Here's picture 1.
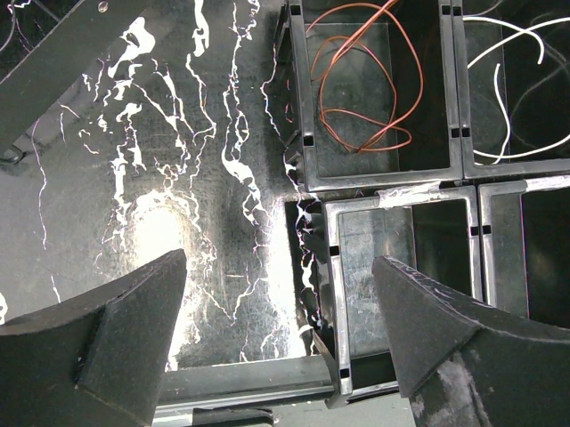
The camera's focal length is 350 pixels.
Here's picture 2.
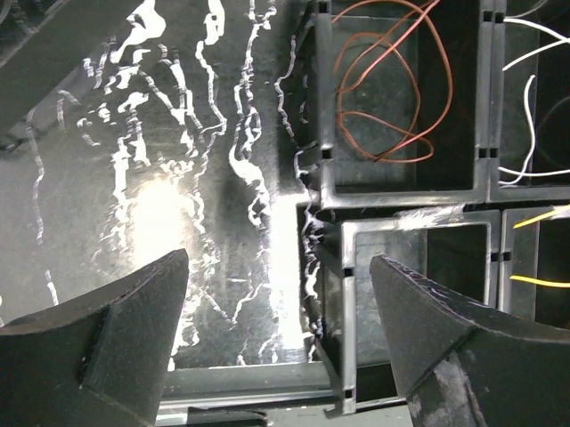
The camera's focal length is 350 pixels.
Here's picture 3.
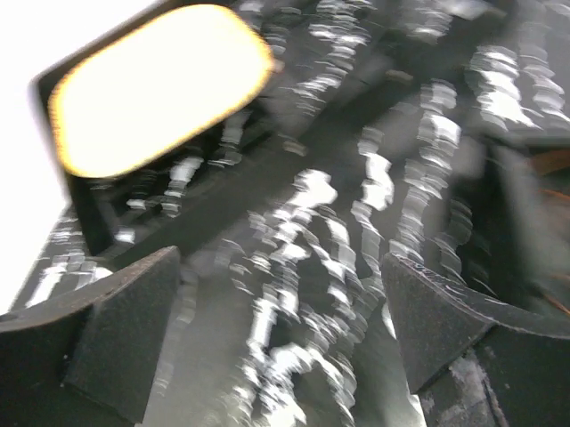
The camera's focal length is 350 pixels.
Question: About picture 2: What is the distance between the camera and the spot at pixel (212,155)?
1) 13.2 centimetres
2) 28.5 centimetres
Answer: 2)

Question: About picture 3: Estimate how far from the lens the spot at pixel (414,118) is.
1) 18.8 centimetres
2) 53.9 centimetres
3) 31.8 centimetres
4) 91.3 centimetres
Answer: 3)

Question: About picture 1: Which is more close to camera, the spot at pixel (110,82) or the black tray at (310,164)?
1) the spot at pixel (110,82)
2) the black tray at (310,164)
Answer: 2)

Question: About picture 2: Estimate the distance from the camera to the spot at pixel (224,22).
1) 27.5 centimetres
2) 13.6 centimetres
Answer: 1)

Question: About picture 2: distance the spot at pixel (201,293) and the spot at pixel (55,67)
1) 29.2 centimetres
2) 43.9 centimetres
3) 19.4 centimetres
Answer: 3)

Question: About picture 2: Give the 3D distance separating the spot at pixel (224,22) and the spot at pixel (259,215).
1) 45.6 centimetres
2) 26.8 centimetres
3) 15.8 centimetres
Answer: 3)

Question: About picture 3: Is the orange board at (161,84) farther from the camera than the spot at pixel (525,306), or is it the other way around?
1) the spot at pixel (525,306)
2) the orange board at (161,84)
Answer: 2)

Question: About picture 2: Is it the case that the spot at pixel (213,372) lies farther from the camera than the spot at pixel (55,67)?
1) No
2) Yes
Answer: 2)

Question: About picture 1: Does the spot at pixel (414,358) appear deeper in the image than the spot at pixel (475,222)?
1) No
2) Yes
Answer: 1)

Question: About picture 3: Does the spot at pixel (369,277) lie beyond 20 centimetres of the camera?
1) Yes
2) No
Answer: 1)

